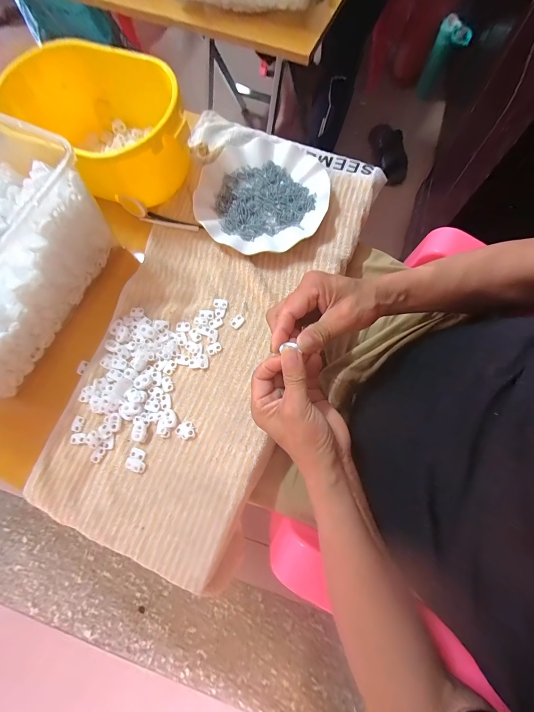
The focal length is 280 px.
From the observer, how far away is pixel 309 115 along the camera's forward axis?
0.942 meters

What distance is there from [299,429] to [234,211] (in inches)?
12.51

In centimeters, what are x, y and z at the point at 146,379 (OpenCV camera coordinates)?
(-15.0, 2.9, 34.9)

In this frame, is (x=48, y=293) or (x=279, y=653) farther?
(x=279, y=653)

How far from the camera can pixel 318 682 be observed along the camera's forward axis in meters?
0.666

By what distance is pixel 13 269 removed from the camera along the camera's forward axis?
0.308 metres

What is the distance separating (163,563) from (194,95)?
1736 millimetres

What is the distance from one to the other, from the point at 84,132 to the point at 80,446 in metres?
0.493

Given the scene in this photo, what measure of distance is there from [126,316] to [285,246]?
0.233 m

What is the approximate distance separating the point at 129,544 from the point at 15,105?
0.614 meters

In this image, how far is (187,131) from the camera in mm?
355

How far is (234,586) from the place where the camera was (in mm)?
721

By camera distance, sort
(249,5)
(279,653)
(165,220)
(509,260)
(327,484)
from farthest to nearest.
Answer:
(279,653)
(249,5)
(165,220)
(509,260)
(327,484)

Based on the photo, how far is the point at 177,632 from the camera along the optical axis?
0.708m

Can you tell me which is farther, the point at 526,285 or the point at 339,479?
the point at 526,285

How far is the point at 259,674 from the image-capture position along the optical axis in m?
0.677

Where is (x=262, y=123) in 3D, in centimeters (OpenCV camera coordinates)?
(-1.9, -96.5, 117.0)

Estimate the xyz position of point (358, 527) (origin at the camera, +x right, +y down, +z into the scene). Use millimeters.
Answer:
(82, 155, 255)

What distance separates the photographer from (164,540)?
1.024 ft

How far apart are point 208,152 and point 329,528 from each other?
0.528m

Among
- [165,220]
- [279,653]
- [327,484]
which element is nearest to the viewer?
[327,484]

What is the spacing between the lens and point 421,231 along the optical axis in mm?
940

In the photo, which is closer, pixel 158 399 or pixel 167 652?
pixel 158 399
